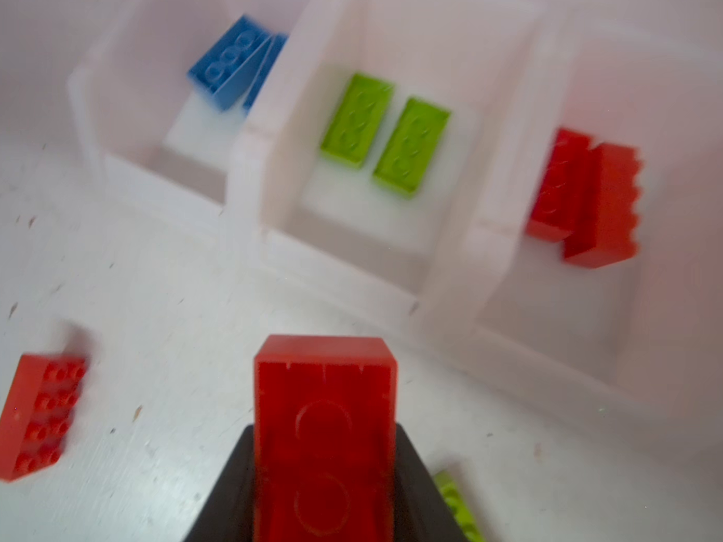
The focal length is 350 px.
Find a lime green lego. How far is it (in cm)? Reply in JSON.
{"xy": [363, 105], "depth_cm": 24.8}
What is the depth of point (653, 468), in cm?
19.4
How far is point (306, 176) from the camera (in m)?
0.245
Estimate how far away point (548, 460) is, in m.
0.199
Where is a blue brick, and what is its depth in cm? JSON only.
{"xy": [222, 75], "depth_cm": 25.8}
